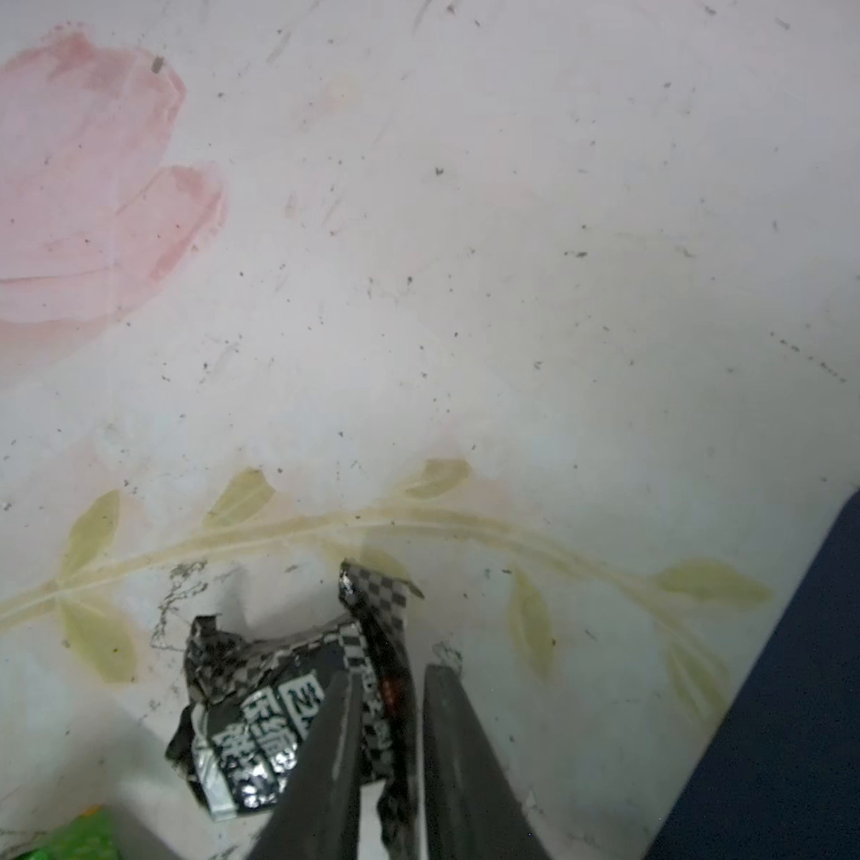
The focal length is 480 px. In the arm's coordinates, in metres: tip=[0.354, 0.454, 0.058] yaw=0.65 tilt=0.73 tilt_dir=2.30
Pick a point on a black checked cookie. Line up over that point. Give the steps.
Black checked cookie: at (256, 729)
Where the gripper would land: (398, 662)
Gap right in the picture: about -0.031 m
Gap up in the picture: about -0.010 m
Picture right, in the arm's axes = (cos(yaw), sin(yaw)) = (cos(0.65), sin(0.65)) = (0.796, 0.605)
Picture up, in the arm's axes = (-sin(yaw), cos(yaw)) = (-0.605, 0.796)
Move = gap right * picture right + gap up * picture up = -0.031 * (0.796, 0.605) + (-0.010) * (-0.605, 0.796) = (-0.019, -0.027) m
Target = tip + move = (0.354, 0.454) + (-0.019, -0.027) = (0.335, 0.427) m
Distance to move = sqrt((-0.019)^2 + (-0.027)^2) = 0.033 m
Lined up to begin with (within 0.02 m)? 0.033 >= 0.02, so no
